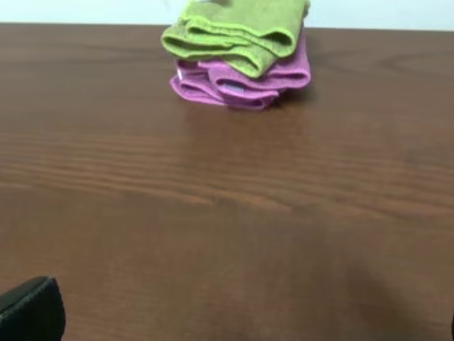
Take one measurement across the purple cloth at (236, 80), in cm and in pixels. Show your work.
Real span ≈ 13.9 cm
Edge pixels: (177, 94), (308, 65)
Span in pixels = sqrt((308 - 177)^2 + (94 - 65)^2) = 134 px
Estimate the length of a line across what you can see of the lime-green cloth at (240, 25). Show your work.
Real span ≈ 11.2 cm
Edge pixels: (184, 10), (296, 40)
Span in pixels = sqrt((296 - 184)^2 + (40 - 10)^2) = 116 px
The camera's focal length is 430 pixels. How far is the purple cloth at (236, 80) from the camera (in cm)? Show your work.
Distance = focal length * real span / span in pixels = 430 * 13.9 / 134 = 44.6 cm
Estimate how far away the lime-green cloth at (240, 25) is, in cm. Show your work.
Distance = focal length * real span / span in pixels = 430 * 11.2 / 116 = 41.5 cm
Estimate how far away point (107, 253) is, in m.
0.301
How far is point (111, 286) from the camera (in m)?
0.280
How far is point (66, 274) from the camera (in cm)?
28.8
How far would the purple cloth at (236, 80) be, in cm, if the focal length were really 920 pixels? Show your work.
Distance = focal length * real span / span in pixels = 920 * 13.9 / 134 = 95.4 cm
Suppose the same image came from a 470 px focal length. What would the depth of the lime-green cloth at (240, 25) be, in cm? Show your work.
Distance = focal length * real span / span in pixels = 470 * 11.2 / 116 = 45.4 cm
